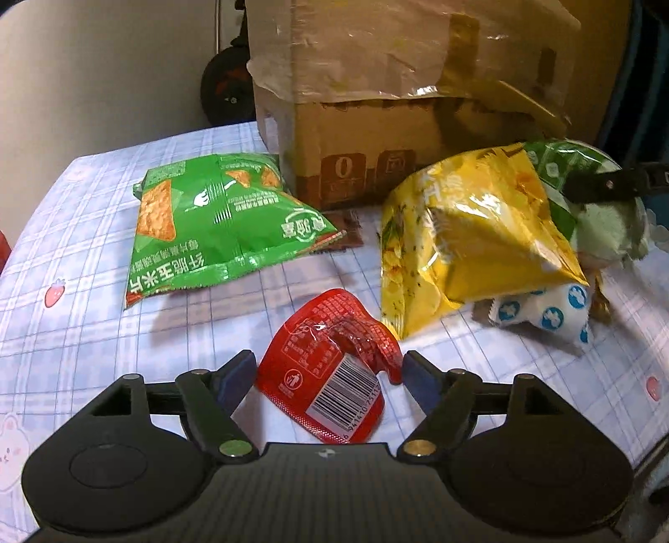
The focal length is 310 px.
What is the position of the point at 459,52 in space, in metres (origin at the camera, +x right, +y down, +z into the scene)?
(0.092, -0.167, 0.166)

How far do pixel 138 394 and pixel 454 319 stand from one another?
176mm

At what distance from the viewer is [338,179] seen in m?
0.23

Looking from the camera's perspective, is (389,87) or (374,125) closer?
(389,87)

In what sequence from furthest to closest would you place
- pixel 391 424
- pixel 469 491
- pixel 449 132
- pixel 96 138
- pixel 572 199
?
pixel 96 138, pixel 449 132, pixel 572 199, pixel 391 424, pixel 469 491

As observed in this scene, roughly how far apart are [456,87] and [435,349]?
19.0 centimetres

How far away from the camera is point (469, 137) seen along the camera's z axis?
0.758 feet

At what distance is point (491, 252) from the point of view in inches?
6.05

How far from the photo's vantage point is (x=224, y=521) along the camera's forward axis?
1.53 inches

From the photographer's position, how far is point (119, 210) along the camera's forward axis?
25.9 cm

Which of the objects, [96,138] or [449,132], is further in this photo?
[96,138]

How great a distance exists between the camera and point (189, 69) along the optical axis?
1.03 m

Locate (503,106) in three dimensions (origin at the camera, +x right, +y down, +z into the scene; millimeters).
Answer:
(145, -150, 203)

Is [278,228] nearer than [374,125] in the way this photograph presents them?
Yes

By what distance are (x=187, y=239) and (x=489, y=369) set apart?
0.19 m

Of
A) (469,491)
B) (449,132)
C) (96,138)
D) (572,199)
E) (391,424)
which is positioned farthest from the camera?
(96,138)

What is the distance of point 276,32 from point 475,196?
0.560ft

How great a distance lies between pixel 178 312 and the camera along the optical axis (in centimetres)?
18.5

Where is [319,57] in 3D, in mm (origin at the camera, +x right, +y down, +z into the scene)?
(-7, -138, 153)

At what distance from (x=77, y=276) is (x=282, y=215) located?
0.624 ft

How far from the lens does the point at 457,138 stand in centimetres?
22.9

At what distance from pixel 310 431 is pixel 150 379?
97 millimetres

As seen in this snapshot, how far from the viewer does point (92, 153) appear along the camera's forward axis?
783 millimetres
